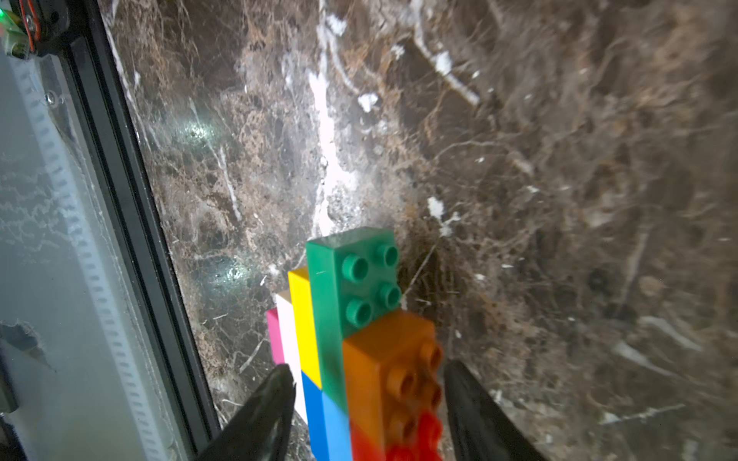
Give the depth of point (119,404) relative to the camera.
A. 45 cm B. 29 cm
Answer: B.
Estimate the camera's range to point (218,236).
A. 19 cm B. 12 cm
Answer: A.
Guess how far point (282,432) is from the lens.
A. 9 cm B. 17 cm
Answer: A.
